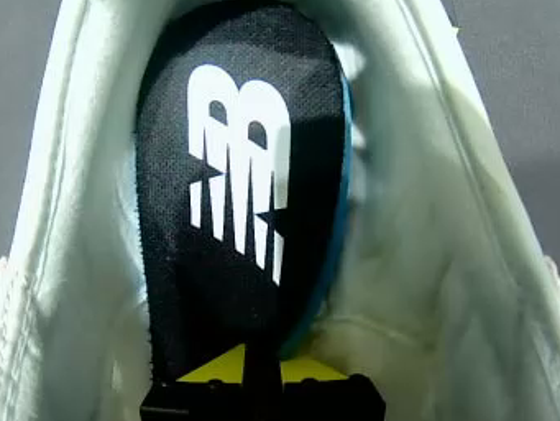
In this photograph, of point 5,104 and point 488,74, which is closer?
point 488,74

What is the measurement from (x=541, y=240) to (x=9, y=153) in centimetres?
28.0

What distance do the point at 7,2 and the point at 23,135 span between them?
0.145m

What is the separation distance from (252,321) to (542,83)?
0.541 ft

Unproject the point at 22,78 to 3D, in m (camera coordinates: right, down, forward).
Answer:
(-0.161, -0.085, 0.163)

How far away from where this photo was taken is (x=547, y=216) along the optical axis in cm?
11.7

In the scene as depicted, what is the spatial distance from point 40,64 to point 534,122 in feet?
0.869

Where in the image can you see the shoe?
(436, 252)

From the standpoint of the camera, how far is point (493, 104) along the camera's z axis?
0.407 feet

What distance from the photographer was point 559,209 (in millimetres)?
116

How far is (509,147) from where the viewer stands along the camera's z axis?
122 mm

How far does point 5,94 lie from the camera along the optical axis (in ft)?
0.542

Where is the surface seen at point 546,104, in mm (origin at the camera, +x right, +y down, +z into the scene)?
(122, -49, 119)

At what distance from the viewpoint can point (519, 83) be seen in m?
0.122

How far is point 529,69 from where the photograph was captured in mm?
121

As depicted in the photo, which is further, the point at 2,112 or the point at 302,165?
the point at 2,112

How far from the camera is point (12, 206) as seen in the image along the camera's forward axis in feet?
0.515

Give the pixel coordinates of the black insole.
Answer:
(237, 168)
